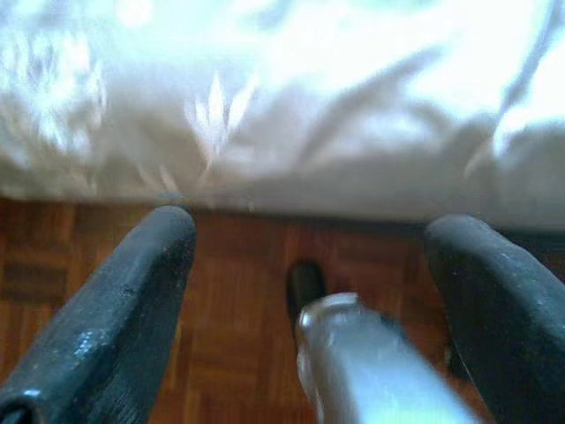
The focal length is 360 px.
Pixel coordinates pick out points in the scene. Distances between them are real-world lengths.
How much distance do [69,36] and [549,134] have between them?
0.341 m

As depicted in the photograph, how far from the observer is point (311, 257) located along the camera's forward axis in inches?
26.65

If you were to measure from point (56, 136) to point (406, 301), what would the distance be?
60.8 centimetres

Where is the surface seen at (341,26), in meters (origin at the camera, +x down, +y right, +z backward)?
(-0.124, 0.040, -0.240)

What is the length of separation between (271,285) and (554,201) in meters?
0.496

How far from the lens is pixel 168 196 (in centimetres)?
31.0

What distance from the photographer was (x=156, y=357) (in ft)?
0.237

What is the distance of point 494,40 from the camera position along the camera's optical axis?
0.232m

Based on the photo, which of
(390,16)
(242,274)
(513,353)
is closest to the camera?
(513,353)

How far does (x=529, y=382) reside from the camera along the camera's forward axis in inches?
2.46

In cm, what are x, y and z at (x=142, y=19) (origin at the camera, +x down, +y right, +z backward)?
(-13.5, -9.9, -25.2)

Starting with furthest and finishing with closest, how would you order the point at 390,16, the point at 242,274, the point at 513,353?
1. the point at 242,274
2. the point at 390,16
3. the point at 513,353

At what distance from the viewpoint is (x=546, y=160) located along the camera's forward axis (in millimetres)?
241

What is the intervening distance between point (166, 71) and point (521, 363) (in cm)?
26.0

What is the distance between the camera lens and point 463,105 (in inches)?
9.22

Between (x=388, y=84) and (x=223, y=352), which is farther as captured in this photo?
(x=223, y=352)

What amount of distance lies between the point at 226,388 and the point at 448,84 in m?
0.659

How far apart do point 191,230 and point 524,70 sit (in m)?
0.249

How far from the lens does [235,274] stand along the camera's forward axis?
0.684m

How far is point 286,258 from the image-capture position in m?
0.679

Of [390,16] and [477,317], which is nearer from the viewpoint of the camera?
[477,317]

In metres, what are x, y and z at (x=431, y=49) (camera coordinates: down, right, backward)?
(-0.107, 0.099, -0.235)

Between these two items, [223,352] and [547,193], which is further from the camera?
[223,352]
